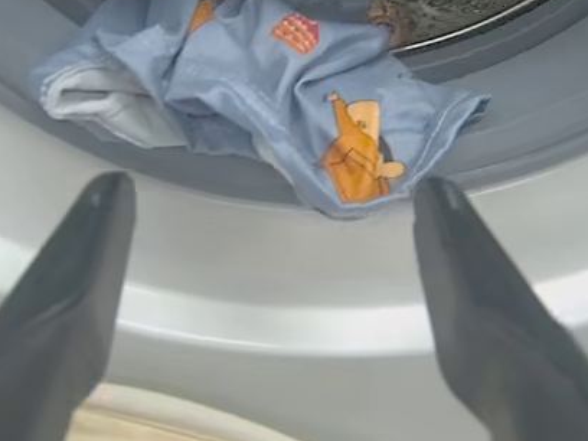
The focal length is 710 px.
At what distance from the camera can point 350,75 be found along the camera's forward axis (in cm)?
26.7

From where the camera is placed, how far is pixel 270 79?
0.25 meters

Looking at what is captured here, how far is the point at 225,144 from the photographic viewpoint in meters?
0.26

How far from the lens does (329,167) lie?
0.25m

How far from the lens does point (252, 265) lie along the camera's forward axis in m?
0.33

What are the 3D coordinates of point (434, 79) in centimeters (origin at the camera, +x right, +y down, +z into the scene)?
(5.9, -5.8, 29.4)

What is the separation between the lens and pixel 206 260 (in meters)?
0.33

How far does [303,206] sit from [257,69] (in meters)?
0.07

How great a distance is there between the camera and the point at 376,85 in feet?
0.89

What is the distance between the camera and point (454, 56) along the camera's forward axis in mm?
298

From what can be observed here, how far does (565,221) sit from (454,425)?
146 mm

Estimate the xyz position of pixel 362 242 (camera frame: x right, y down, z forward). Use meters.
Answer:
(0.029, 0.010, 0.315)

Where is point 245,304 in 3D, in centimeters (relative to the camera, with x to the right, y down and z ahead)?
(-2.3, 3.9, 34.3)

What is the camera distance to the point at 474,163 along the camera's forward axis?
27.1 cm
